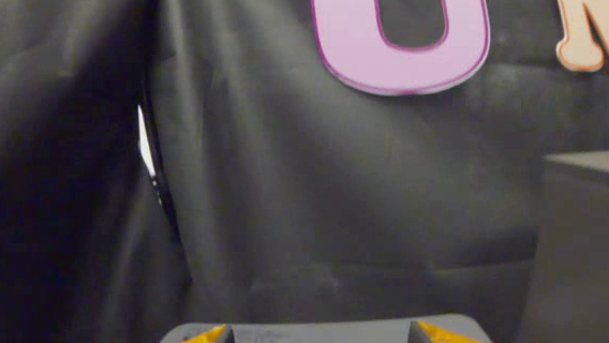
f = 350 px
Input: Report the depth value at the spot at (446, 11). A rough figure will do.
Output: 15 in.
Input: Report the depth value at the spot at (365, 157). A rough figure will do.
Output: 17 in.
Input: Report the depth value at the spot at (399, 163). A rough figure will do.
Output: 16 in.
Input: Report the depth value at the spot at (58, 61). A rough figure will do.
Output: 11 in.
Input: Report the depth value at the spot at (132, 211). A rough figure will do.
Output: 16 in.
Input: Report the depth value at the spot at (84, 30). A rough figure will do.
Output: 12 in.
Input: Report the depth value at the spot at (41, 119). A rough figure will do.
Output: 10 in.
